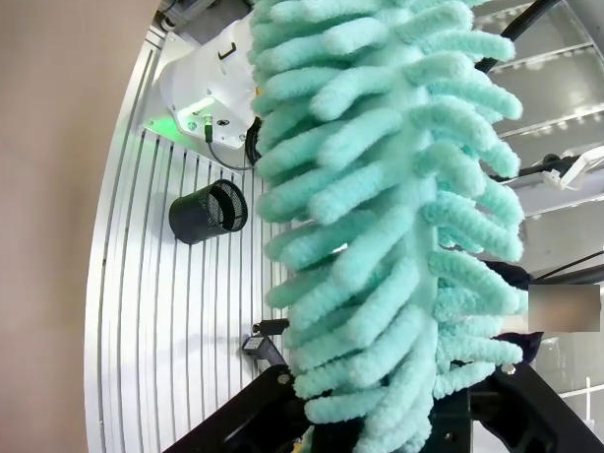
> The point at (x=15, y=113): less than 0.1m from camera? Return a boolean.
False
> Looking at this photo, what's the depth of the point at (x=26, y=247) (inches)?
9in from the camera.
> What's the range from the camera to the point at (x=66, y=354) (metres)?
Its depth is about 0.24m.
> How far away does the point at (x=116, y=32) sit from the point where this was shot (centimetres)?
34cm from the camera.
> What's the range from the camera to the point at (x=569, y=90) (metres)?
Maybe 2.06m.
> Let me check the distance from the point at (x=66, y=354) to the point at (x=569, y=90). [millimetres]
They're about 3130mm apart.
